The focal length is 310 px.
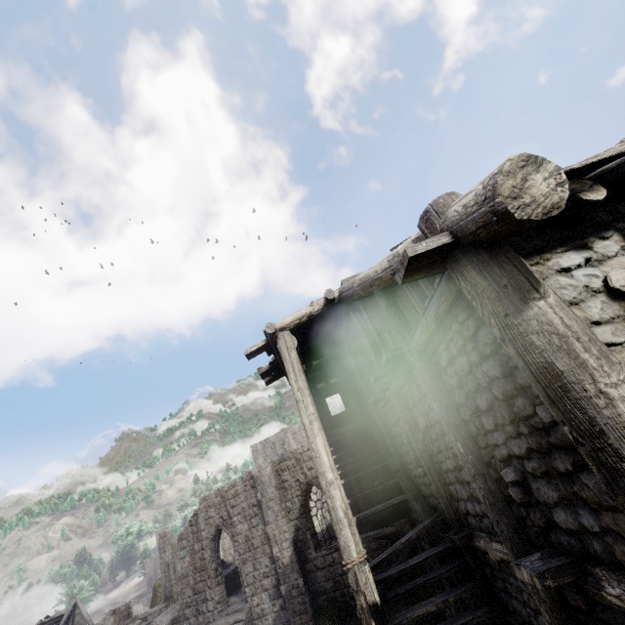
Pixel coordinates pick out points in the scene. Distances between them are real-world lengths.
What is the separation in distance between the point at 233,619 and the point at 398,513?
12963 millimetres

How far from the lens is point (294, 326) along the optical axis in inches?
335

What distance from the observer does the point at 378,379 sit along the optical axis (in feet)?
20.0

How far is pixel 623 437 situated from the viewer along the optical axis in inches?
79.0

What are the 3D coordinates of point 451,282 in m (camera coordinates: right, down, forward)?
(1.51, -0.32, 3.39)

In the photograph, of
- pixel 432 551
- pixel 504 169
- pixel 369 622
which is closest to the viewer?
pixel 504 169

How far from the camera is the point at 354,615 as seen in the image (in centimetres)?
1392

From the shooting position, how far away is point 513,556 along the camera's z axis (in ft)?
12.4

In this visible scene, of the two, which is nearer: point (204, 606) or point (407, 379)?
point (407, 379)

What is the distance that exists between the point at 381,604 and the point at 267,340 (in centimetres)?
609

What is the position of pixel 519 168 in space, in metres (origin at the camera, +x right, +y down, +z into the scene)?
(1.56, -1.09, 2.36)

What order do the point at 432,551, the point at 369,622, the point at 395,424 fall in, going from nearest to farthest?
the point at 369,622 < the point at 432,551 < the point at 395,424

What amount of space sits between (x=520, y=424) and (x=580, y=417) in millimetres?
1036

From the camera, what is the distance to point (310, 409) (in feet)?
23.8

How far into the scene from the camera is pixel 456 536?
5355 millimetres

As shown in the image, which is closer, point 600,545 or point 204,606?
point 600,545

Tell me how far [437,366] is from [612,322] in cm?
230

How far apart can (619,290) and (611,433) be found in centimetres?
129

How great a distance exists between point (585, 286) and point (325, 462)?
5589 millimetres

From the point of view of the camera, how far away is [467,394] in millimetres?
3980

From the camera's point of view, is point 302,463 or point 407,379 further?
point 302,463

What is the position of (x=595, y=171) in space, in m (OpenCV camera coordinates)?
(3.02, -1.51, 3.34)

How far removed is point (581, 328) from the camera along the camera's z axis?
7.75 ft
